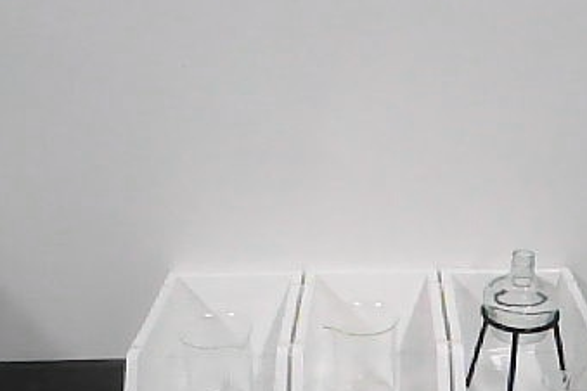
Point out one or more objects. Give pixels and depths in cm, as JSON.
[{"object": "round glass flask", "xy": [523, 298], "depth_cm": 89.2}, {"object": "black wire tripod stand", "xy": [513, 346], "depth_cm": 101.9}]
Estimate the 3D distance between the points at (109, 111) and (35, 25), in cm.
11.0
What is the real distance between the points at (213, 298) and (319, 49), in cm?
30.9
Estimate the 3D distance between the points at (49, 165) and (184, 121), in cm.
16.2
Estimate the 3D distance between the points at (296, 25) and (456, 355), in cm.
37.9
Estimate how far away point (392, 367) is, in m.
0.994
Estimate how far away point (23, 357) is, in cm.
103.4
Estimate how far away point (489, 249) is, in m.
0.999
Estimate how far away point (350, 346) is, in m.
1.012
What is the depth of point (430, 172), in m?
0.956
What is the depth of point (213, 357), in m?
1.001
